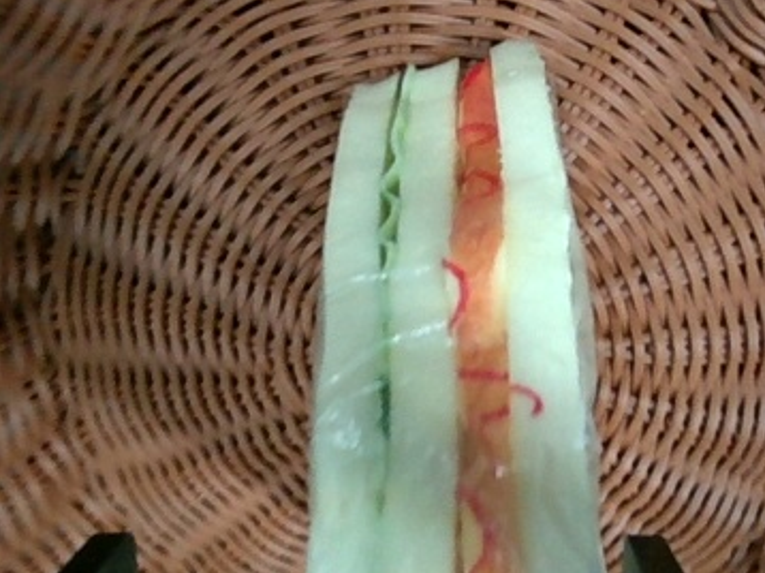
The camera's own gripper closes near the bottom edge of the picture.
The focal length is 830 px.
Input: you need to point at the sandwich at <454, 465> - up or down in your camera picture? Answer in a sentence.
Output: Aiming the end effector at the sandwich at <454, 465> requires, in the camera image, a move up.
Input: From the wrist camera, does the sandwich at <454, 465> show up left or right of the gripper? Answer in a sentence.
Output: To bring the tool in line with the sandwich at <454, 465>, nudge it right.
